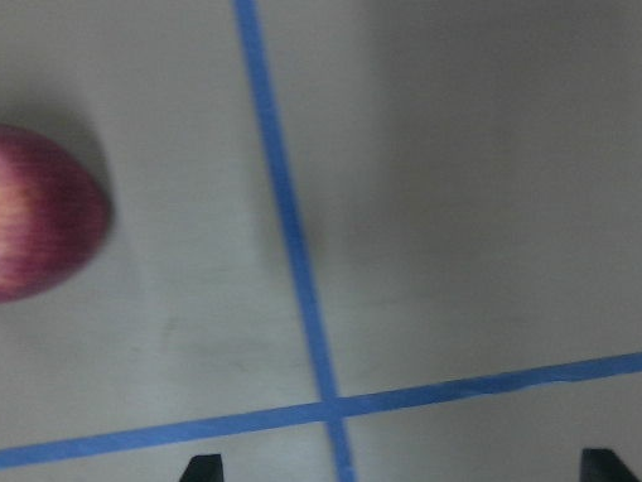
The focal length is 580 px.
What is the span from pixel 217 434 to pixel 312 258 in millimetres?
100

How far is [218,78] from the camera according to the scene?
0.882 feet

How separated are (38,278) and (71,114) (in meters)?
0.08

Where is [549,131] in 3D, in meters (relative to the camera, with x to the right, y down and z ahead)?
(0.106, -0.051, 0.268)

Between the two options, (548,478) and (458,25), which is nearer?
(458,25)

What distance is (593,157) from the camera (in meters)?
0.27

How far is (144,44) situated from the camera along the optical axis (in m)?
0.27

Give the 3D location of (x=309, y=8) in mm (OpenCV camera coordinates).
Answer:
(-5, -104, 264)

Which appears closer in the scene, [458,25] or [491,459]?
[458,25]

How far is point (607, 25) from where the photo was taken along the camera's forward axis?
0.859ft

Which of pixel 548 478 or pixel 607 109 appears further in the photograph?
pixel 548 478

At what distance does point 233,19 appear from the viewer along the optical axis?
266 millimetres

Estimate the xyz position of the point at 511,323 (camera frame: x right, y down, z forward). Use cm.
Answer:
(9.3, 4.0, 28.0)

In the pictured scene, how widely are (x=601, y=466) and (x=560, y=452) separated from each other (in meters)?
0.18

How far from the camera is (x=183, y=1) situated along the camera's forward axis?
0.27 meters

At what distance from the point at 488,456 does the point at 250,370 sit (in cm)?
12.7

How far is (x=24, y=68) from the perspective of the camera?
0.27 metres

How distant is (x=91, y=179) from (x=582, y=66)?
0.751 feet

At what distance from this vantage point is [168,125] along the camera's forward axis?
0.27 metres

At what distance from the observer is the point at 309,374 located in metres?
0.28

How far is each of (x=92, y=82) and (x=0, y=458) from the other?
18.8cm
